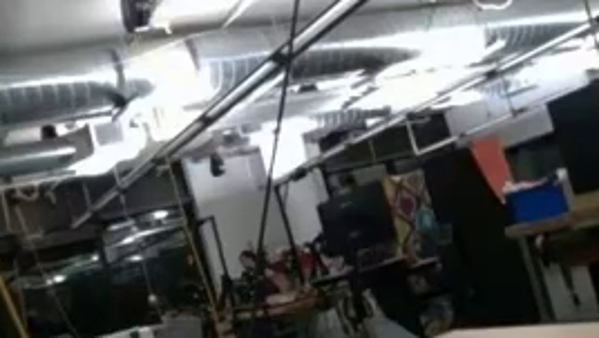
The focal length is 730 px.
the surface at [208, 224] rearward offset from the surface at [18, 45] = 1.2 m
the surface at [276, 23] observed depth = 4.8 m
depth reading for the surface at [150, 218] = 5.0 m
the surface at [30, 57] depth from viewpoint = 4.0 m
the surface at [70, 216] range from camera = 4.9 m
